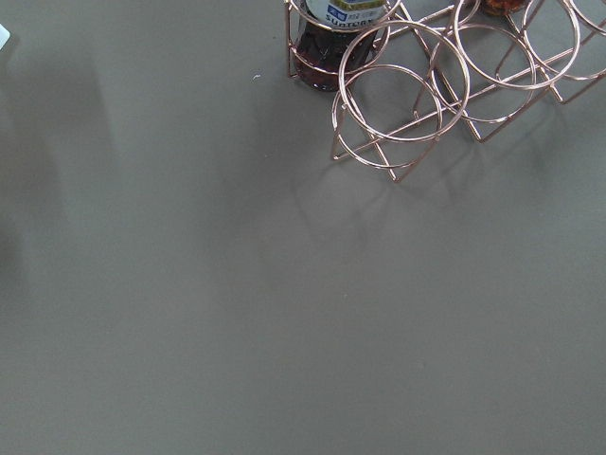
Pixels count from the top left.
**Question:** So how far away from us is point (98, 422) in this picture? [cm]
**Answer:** Roughly 36.9 cm

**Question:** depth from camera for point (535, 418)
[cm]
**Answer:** Roughly 37.6 cm

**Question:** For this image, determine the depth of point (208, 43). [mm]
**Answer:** Roughly 426 mm

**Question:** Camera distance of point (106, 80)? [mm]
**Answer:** Roughly 418 mm

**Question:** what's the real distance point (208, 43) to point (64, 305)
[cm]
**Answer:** Roughly 27.6 cm

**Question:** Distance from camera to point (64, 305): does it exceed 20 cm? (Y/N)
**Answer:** Y

